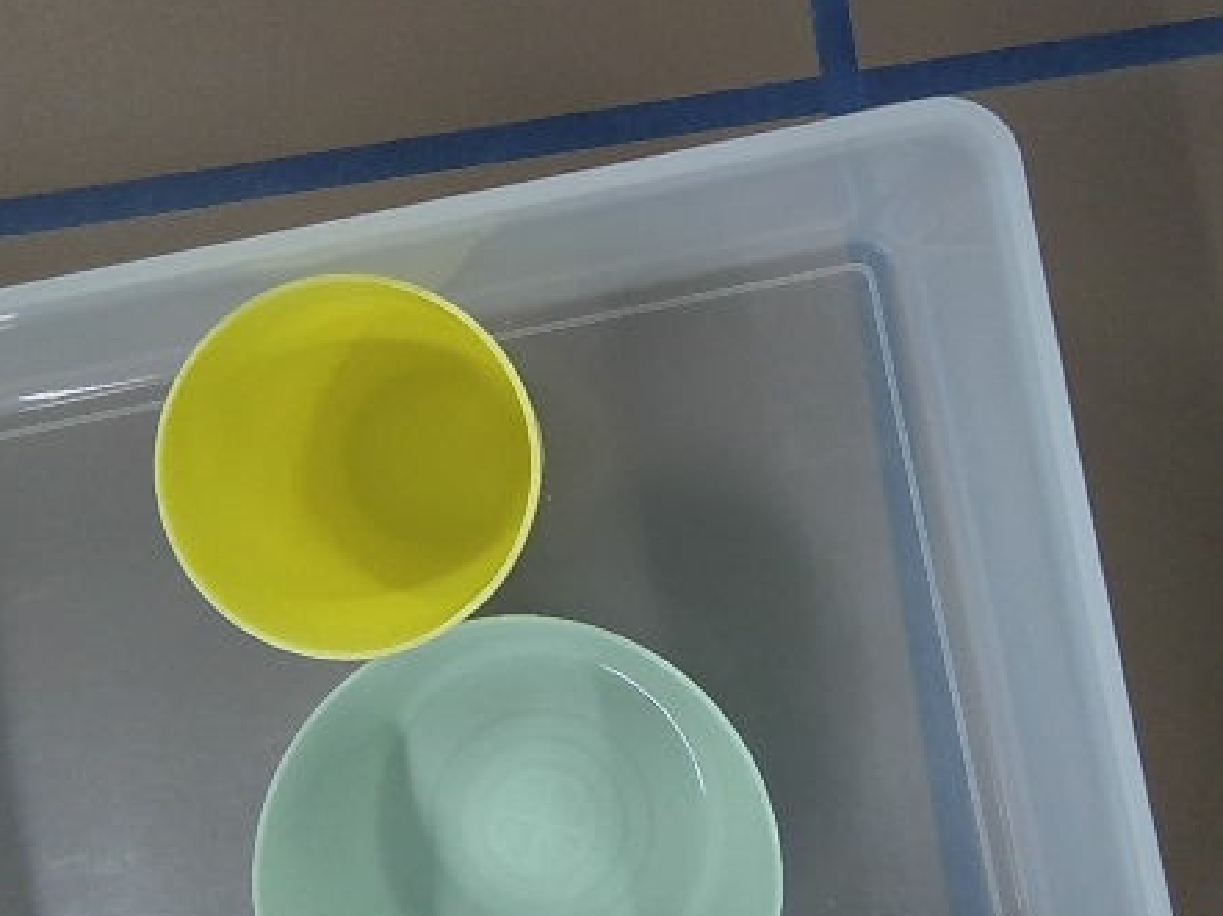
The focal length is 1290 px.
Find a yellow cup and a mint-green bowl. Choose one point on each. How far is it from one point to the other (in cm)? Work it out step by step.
Yellow cup: at (344, 463), depth ~ 32.4 cm
Mint-green bowl: at (516, 848), depth ~ 32.7 cm
Offset in the image plane ~ 10.7 cm
Depth offset = 32.7 - 32.4 = 0.3 cm
Distance = sqrt(offset in the image plane**2 + depth offset**2) = sqrt(10.7**2 + 0.3**2) = 10.7 cm
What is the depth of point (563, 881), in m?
0.327
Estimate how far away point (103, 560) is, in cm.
33.8
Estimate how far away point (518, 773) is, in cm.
32.8
